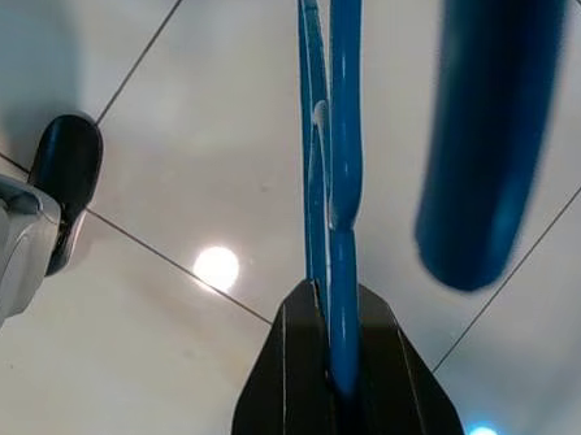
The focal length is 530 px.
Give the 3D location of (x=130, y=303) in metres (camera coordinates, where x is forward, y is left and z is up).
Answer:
(0.650, 0.199, -0.107)

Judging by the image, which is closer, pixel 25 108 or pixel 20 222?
pixel 20 222

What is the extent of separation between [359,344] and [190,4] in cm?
57.0

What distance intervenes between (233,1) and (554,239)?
529mm

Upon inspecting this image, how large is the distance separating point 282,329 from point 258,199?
55.9cm

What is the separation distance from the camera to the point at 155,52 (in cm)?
59.1

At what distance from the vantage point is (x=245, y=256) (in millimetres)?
650

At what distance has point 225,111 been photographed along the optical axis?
0.614m

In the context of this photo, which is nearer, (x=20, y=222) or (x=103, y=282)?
(x=20, y=222)

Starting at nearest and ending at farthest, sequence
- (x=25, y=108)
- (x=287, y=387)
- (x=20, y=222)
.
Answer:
(x=287, y=387) < (x=20, y=222) < (x=25, y=108)

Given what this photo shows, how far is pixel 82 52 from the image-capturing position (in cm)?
58.4

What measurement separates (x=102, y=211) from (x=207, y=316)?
0.602 feet

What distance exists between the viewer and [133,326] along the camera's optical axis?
2.152 ft

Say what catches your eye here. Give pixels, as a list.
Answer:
- blue hanger [338,143]

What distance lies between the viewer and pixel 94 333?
650 millimetres

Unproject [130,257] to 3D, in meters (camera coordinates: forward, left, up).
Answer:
(0.639, 0.195, -0.049)

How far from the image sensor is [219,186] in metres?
0.635

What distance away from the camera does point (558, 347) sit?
809 millimetres
